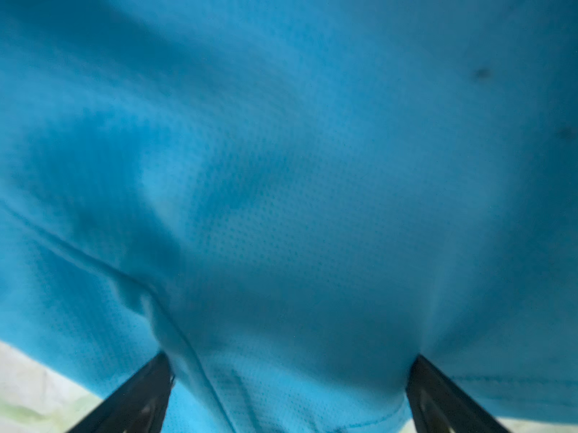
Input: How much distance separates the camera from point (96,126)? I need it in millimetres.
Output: Depth: 62 mm.
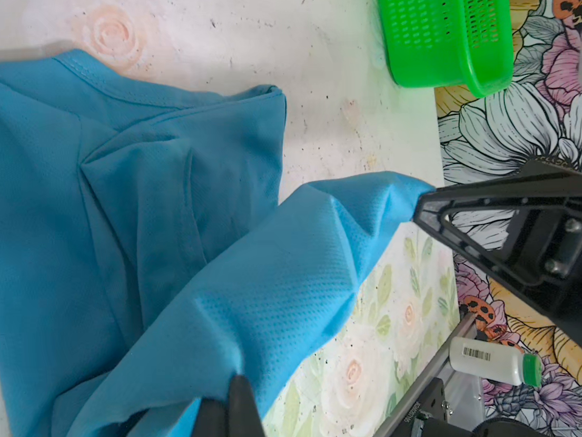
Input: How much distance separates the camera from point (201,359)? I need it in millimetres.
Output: Depth: 92 mm.
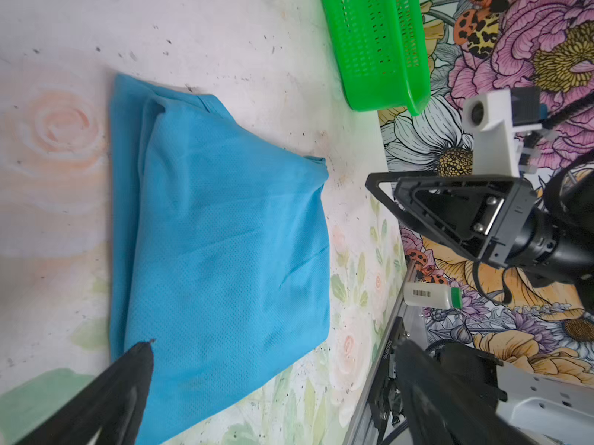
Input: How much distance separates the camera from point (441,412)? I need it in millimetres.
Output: Depth: 77 mm.
